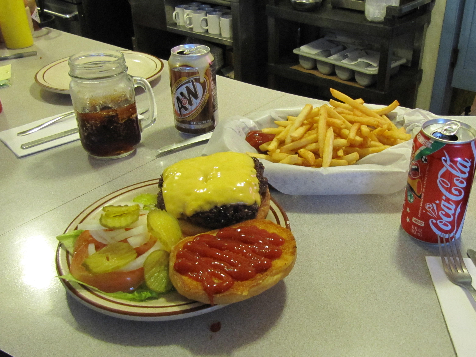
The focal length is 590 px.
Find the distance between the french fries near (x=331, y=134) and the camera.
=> Close to 696 mm.
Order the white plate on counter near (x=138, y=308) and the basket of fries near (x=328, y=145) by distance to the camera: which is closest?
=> The nearer one is the white plate on counter.
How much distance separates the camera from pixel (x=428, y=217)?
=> 590 mm, roughly.
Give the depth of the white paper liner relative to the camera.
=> Close to 666 mm.
